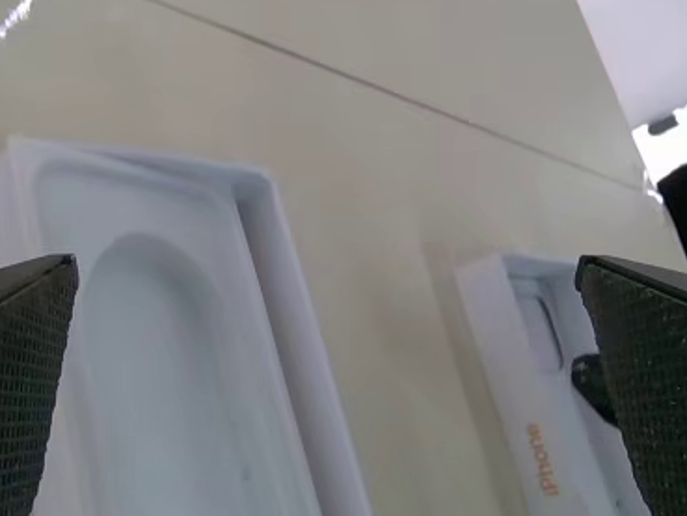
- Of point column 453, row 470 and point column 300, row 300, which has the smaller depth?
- Point column 300, row 300 is in front.
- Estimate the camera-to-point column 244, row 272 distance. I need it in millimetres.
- About 244 millimeters.
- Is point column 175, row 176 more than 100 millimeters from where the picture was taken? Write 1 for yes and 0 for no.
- 1
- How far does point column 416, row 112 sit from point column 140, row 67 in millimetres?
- 185 millimeters or so.
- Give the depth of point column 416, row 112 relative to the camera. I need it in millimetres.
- Estimated at 395 millimeters.
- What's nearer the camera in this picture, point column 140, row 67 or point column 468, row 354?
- It's point column 140, row 67.
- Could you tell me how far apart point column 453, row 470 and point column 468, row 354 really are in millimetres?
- Straight line: 59 millimeters.
